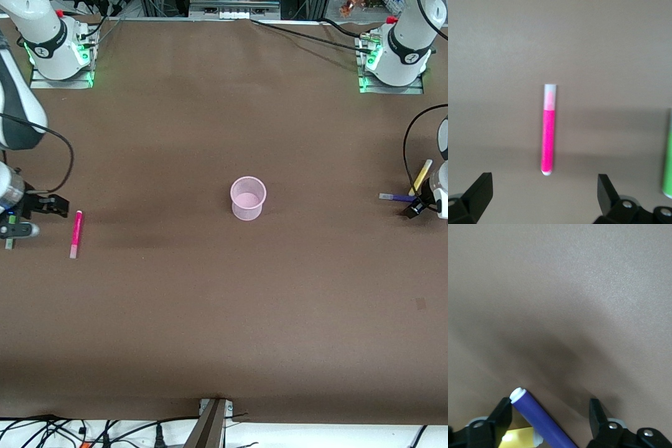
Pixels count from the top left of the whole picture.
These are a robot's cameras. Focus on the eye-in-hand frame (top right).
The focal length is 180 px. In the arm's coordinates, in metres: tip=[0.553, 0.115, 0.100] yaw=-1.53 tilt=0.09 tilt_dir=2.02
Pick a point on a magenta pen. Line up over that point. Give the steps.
Magenta pen: pixel (549, 135)
Where the gripper would land: (556, 142)
Offset right in the picture ≈ -0.010 m
Offset up in the picture ≈ 0.012 m
Picture right, in the arm's axes = (cos(yaw), sin(yaw)) = (cos(-1.53), sin(-1.53)) = (0.041, -0.999)
Picture up, in the arm's axes = (-sin(yaw), cos(yaw)) = (0.999, 0.041)
Move = offset right × picture right + offset up × picture up = -0.010 × (0.041, -0.999) + 0.012 × (0.999, 0.041) = (0.012, 0.010) m
Goal = tip + move = (0.553, 0.115) + (0.012, 0.010) = (0.565, 0.125) m
Distance to move = √(0.012² + 0.010²) = 0.016 m
Lined up to begin with (within 0.02 m)? 0.016 < 0.02, so yes
